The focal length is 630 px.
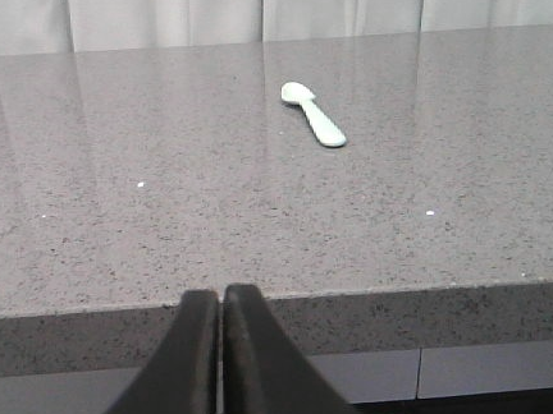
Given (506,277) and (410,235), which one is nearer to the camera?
(506,277)

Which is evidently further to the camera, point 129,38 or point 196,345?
point 129,38

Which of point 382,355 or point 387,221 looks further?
point 387,221

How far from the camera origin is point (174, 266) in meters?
0.367

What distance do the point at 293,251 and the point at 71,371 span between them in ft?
0.465

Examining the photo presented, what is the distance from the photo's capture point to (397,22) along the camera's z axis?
940 mm

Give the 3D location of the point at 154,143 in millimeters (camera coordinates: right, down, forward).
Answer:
(-106, -55, 549)

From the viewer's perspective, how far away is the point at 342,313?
35.0 centimetres

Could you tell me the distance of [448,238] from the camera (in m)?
0.395

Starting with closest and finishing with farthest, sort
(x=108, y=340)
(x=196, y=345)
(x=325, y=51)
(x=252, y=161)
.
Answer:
(x=196, y=345) < (x=108, y=340) < (x=252, y=161) < (x=325, y=51)

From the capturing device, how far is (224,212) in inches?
16.80

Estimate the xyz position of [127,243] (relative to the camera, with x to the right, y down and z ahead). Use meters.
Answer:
(-0.092, 0.023, 0.391)

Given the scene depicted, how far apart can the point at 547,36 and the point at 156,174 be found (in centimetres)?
63.4

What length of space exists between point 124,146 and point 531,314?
33.9 cm

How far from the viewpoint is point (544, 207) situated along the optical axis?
1.410 feet

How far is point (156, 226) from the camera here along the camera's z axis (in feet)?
1.345

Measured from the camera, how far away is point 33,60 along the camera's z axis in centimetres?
84.0

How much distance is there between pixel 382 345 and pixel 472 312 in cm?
5.1

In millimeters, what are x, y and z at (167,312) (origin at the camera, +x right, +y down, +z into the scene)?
(-58, 56, 336)

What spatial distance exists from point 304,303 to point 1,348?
16.1 cm

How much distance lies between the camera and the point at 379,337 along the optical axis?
0.360m

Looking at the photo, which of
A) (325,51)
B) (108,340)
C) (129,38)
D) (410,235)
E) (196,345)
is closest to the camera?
(196,345)

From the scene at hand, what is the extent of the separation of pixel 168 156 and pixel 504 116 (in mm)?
302
